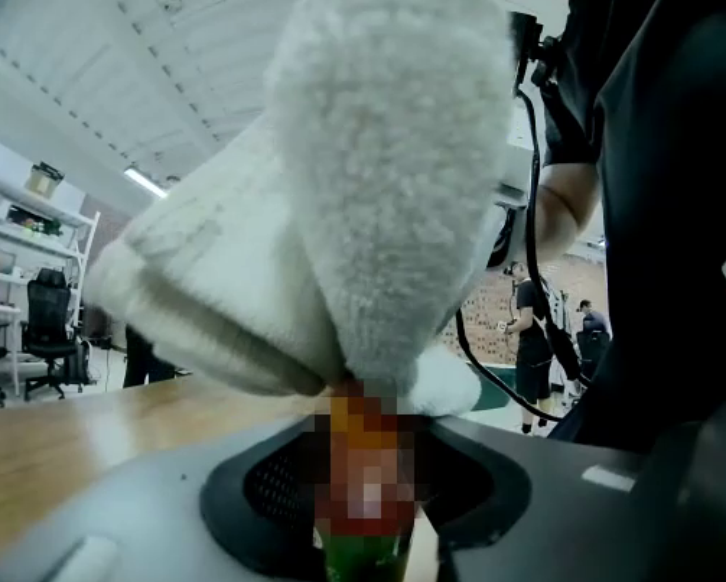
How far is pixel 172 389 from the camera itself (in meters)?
0.376

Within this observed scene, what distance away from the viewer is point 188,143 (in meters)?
2.055

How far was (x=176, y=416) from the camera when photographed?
0.265m

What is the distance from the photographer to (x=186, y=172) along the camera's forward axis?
2.565 m

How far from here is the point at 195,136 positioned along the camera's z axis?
1.762m

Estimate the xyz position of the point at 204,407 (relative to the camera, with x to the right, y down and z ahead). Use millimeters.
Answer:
(-305, 218, 329)

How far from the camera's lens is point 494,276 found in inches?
127.31

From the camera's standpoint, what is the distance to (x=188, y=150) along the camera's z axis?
2.169 metres

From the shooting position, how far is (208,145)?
1.990 m

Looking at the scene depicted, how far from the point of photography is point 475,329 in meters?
3.053

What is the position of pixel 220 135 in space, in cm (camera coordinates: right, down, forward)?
(-167.4, -186.9, 203.2)
